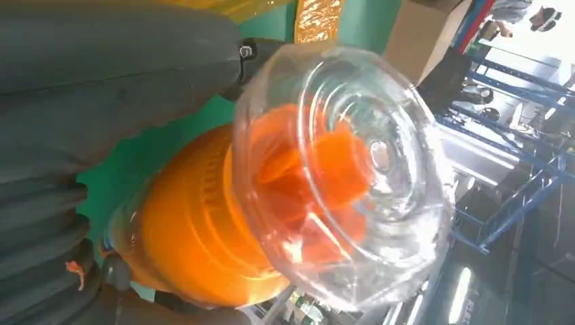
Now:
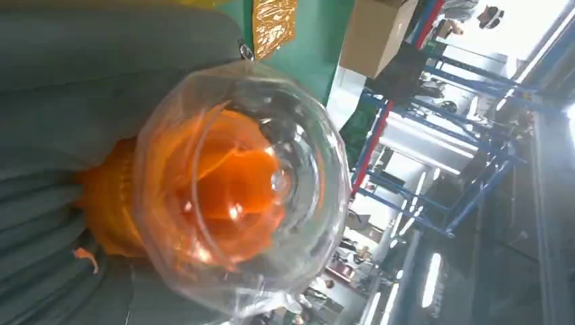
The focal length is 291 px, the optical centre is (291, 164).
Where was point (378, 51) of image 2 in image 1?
[423, 58]
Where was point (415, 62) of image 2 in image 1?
[457, 66]
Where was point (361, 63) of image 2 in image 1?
[406, 69]
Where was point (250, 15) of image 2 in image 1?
[292, 23]
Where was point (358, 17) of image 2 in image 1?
[403, 22]
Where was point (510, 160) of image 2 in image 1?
[559, 175]
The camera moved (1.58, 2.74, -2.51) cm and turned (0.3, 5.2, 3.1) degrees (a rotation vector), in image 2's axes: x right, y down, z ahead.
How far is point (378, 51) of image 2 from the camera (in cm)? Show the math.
Match in image 1: (423, 58)
Lens distortion: small
Corrected for the turn = (423, 58) rotated by (-0.3, -5.2, -3.1) degrees = (387, 57)
Shift in x = 387 - 378 = 9 px, too small to triangulate
Estimated depth ~ 82.2 cm
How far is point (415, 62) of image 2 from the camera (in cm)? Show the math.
Match in image 1: (457, 66)
Lens distortion: small
Corrected for the turn = (457, 66) rotated by (-0.3, -5.2, -3.1) degrees = (418, 64)
Shift in x = 418 - 415 = 3 px, too small to triangulate
Estimated depth ~ 173.3 cm
